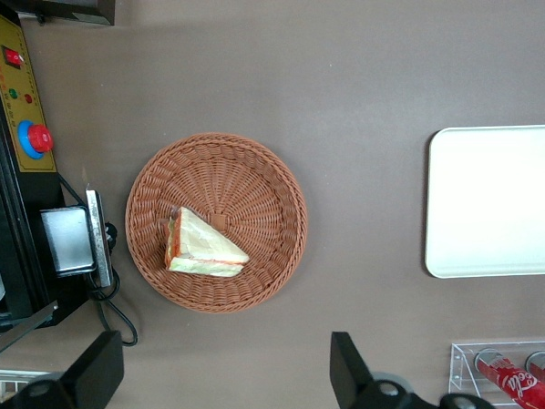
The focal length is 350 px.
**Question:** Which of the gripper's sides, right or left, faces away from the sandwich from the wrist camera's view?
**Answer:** Right.

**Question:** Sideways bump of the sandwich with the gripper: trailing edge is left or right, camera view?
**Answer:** Right.

